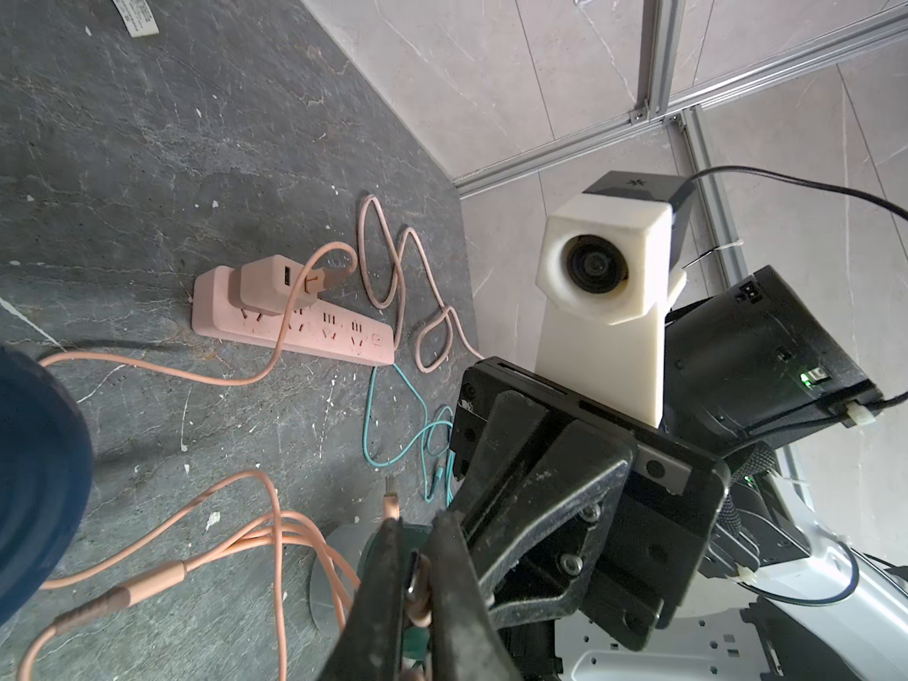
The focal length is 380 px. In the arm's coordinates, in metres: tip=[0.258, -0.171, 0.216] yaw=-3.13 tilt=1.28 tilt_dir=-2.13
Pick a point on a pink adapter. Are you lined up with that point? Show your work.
Pink adapter: pixel (275, 283)
Going straight down, the gripper lands at: (50, 538)
Gap right in the picture: about 0.042 m
Gap up in the picture: about 0.136 m
Picture right, in the arm's axes = (cos(yaw), sin(yaw)) = (cos(-3.13), sin(-3.13)) = (-1.000, -0.012)
Picture up, in the arm's axes = (-sin(yaw), cos(yaw)) = (0.012, -1.000)
Move = gap right * picture right + gap up * picture up = 0.042 * (-1.000, -0.012) + 0.136 * (0.012, -1.000) = (-0.040, -0.137) m
New position = tip + move = (0.258, -0.171) + (-0.040, -0.137) = (0.218, -0.308) m
Distance to move = sqrt((-0.040)^2 + (-0.137)^2) = 0.143 m
Lined up (within 0.02 m)? 0.143 >= 0.02, so no
